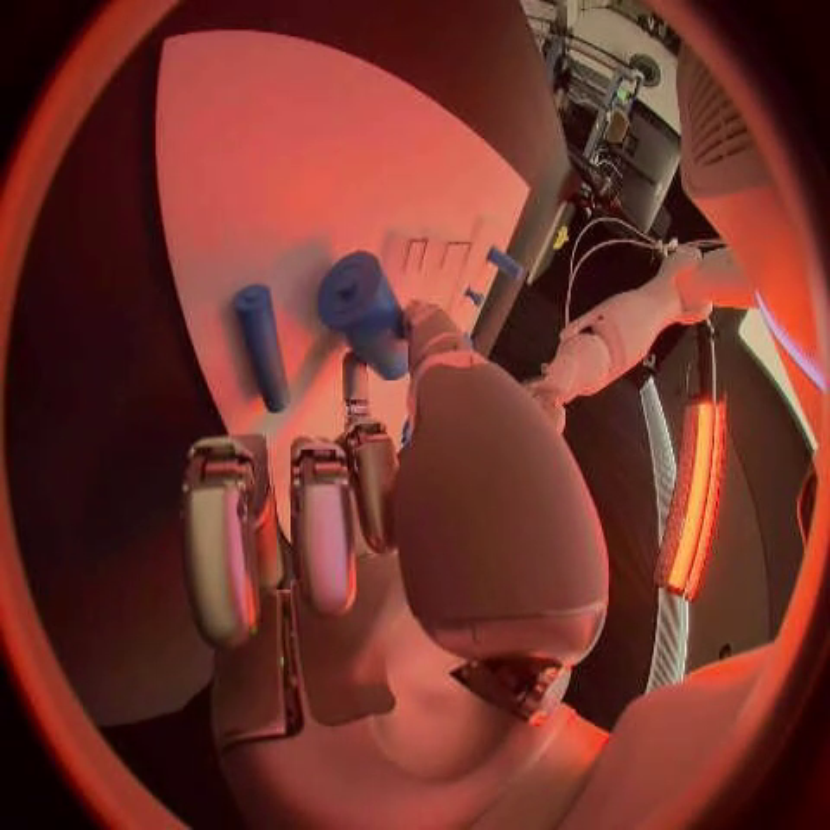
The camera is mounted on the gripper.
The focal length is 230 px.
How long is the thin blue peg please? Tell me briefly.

I'd put the thin blue peg at 49 mm.

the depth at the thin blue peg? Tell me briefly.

Maybe 77 mm.

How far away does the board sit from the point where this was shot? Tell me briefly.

67 mm or so.

